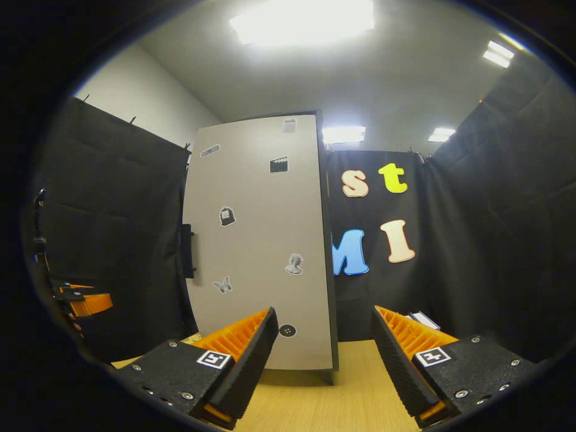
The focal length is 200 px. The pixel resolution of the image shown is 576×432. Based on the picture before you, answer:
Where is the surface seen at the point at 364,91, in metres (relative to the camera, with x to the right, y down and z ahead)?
(0.832, -1.753, 1.814)

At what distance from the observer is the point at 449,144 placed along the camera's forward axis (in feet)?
2.47

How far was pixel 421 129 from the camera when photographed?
2.34 meters

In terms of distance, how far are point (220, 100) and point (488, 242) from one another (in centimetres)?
296.2

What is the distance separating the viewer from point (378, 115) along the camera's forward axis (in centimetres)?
225.4

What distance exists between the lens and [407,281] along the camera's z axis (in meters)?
0.92

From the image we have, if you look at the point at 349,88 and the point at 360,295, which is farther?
the point at 349,88

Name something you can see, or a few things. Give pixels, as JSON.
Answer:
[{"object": "wooden counter", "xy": [321, 401]}]

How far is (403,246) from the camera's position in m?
0.98

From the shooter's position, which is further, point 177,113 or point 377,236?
point 177,113

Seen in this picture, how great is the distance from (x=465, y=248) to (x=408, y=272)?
385 mm

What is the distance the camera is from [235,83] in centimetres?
175.0

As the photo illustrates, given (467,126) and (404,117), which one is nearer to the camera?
(467,126)

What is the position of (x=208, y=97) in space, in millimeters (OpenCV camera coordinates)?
(-1108, -1693, 1948)

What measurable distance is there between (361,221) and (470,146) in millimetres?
791

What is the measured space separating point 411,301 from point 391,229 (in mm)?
522

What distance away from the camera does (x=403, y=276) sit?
93.3 centimetres

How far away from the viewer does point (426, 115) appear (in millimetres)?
1966
